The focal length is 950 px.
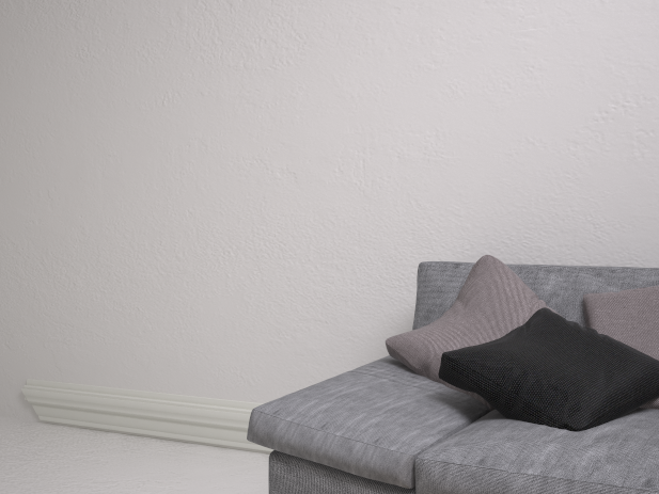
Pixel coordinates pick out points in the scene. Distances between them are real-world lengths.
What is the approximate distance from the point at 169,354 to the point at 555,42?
1.88 m

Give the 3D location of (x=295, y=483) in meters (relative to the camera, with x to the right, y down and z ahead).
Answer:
(-0.08, 0.54, 2.11)

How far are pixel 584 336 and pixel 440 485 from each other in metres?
0.60

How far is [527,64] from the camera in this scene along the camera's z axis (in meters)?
2.96

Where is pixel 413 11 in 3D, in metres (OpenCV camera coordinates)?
(0.27, -0.76, 3.13)

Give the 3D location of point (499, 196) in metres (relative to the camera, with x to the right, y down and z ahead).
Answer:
(0.54, -0.16, 3.03)

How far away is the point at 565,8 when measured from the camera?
9.48 ft

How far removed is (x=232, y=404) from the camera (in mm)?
3606

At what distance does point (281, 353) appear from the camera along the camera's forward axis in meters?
3.49

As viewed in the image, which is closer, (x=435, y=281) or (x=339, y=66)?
(x=435, y=281)

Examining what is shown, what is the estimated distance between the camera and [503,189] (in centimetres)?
302

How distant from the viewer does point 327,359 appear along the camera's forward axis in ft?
11.1

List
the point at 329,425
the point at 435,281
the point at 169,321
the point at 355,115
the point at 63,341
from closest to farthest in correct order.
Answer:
the point at 329,425
the point at 435,281
the point at 355,115
the point at 169,321
the point at 63,341

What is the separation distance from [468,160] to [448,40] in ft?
1.28

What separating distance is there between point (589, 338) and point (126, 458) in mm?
1968

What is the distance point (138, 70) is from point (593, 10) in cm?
175

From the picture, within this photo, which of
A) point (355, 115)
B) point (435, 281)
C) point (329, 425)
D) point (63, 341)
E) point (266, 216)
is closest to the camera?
point (329, 425)

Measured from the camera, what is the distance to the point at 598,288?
257 cm

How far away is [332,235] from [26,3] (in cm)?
173

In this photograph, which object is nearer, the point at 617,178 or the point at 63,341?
the point at 617,178

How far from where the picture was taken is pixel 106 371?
393 centimetres

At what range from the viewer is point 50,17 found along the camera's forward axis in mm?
3911
